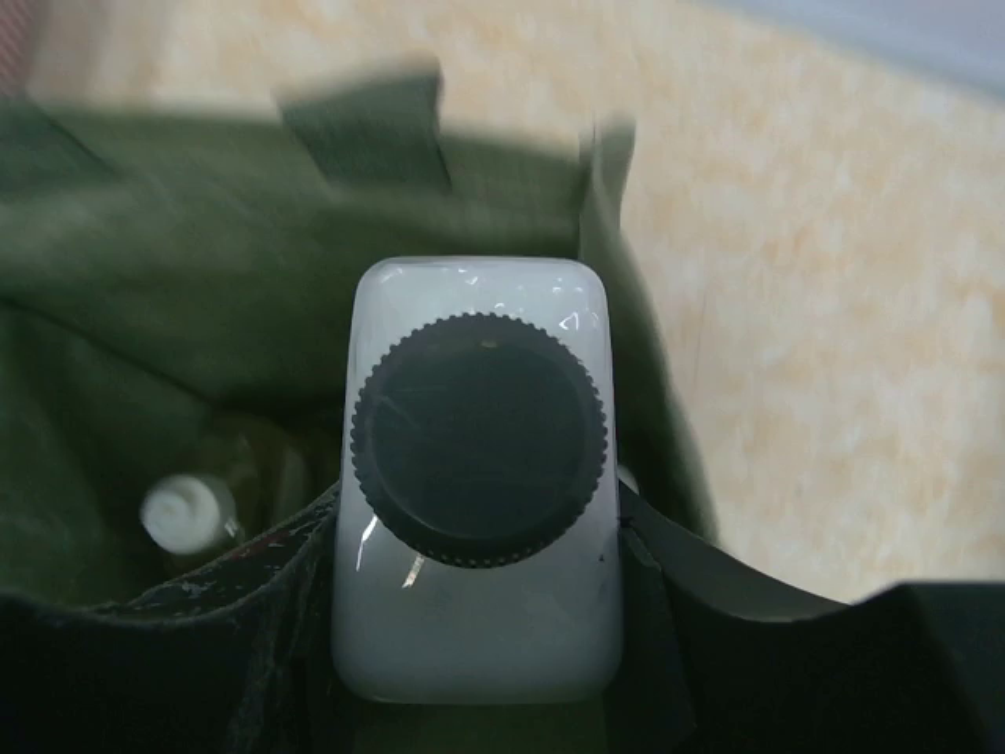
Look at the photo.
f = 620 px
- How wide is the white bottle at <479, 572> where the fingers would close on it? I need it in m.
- ~0.044 m
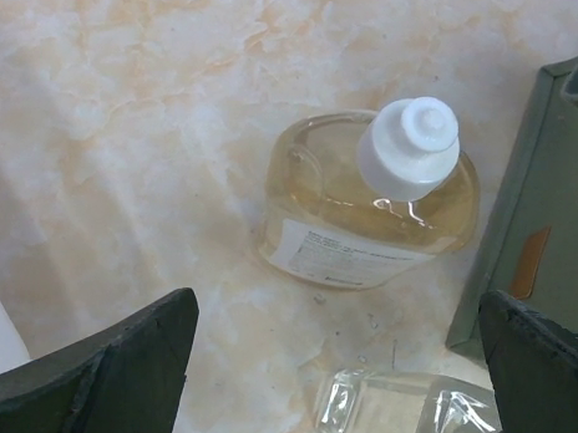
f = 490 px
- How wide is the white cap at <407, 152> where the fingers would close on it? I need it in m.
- ~0.032 m
